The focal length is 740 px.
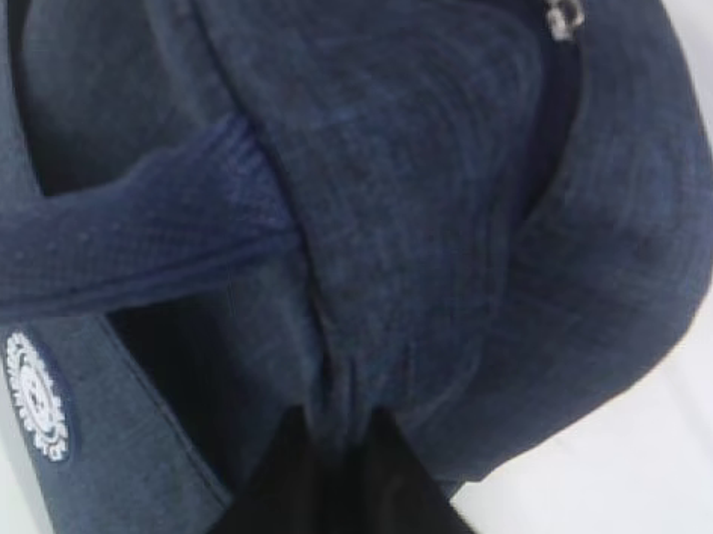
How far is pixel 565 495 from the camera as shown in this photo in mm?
362

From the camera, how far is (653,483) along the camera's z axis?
1.260 feet

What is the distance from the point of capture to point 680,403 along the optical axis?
40.9cm

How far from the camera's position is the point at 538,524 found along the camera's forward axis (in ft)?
1.151

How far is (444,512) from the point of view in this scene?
8.7 centimetres

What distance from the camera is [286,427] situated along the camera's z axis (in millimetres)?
107

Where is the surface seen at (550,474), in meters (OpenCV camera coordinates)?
(0.093, 0.100, 0.362)

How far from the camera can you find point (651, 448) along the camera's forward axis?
0.391 m

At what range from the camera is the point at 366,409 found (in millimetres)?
109

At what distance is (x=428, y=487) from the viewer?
92mm
